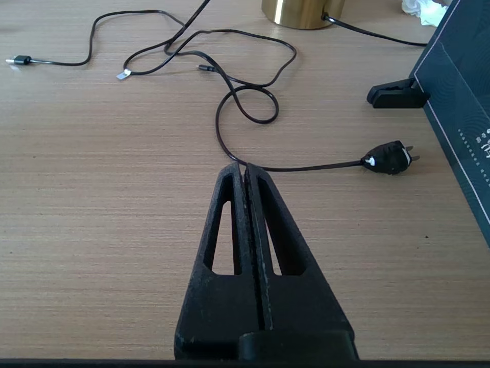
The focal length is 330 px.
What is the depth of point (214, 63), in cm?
43.2
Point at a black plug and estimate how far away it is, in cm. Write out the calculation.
Pixel: (387, 159)
Edges: (367, 168), (409, 151)
Size in pixels = sqrt((409 - 367)^2 + (168 - 151)^2) = 45 px
Actual size: about 4.7 cm
Depth = focal length * actual size / size in pixels = 330 * 4.7 / 45 = 34.5 cm
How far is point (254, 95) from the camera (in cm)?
40.5
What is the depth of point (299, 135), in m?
0.371
